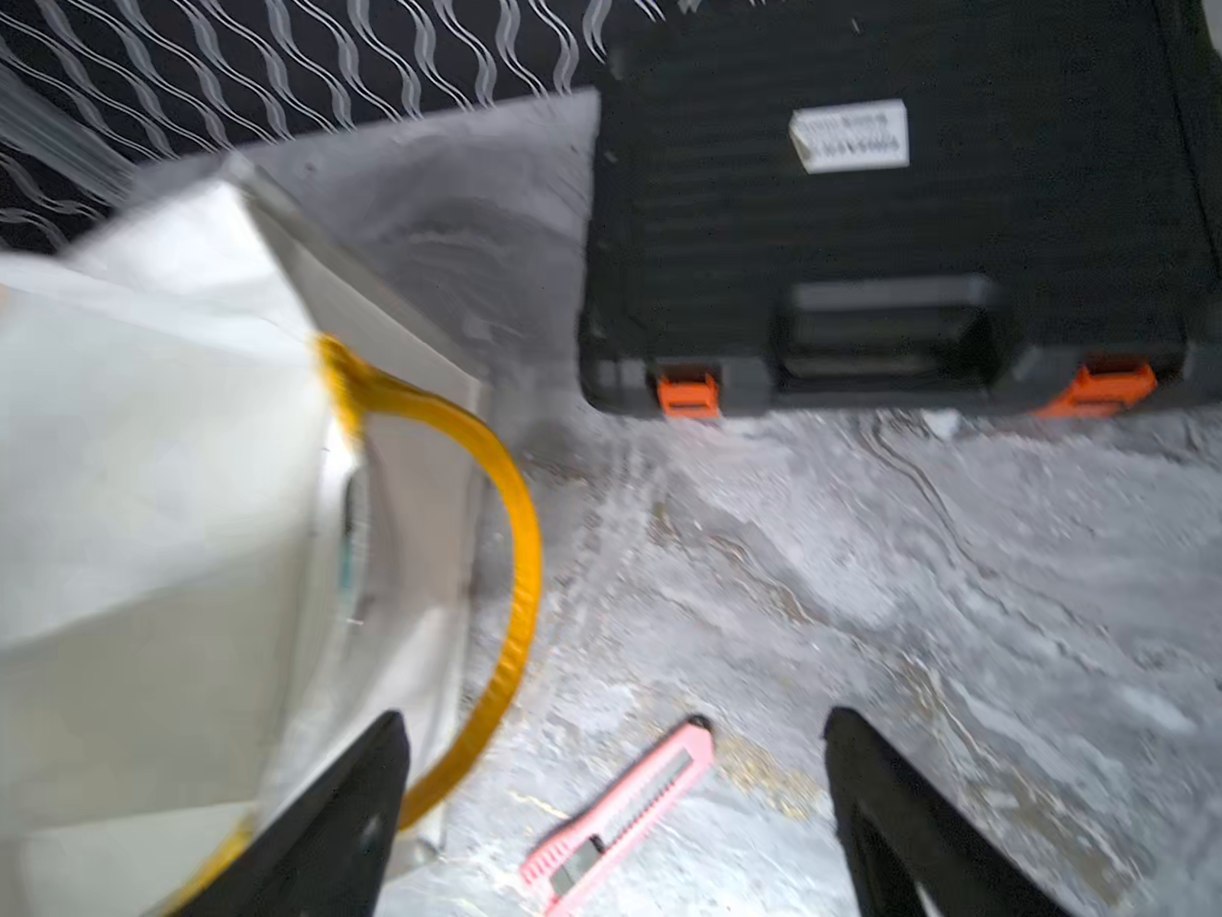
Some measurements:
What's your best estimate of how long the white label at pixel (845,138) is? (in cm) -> 7.0 cm
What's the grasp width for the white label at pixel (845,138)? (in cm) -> 4.3 cm
